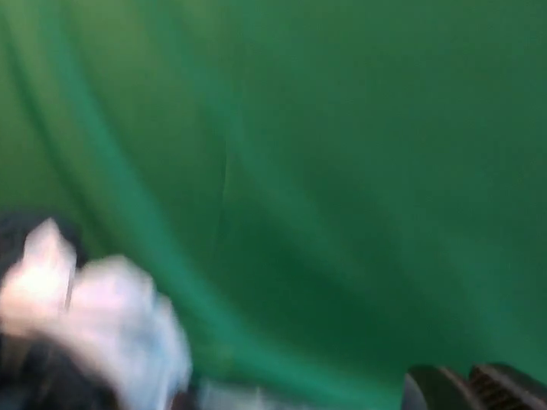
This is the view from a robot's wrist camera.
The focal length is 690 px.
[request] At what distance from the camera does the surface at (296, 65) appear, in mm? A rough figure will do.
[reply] ~641 millimetres
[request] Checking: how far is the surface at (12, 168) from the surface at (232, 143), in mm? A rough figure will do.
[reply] ~214 millimetres
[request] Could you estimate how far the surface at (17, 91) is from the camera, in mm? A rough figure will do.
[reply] ~632 millimetres
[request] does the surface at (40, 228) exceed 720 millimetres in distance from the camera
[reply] no
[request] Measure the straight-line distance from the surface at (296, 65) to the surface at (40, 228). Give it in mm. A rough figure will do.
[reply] ~272 millimetres
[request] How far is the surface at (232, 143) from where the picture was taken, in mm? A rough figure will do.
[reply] ~654 millimetres
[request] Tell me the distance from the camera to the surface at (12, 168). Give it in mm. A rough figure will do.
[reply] ~648 millimetres
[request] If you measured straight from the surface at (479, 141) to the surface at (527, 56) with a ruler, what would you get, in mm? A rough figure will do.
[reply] ~83 millimetres
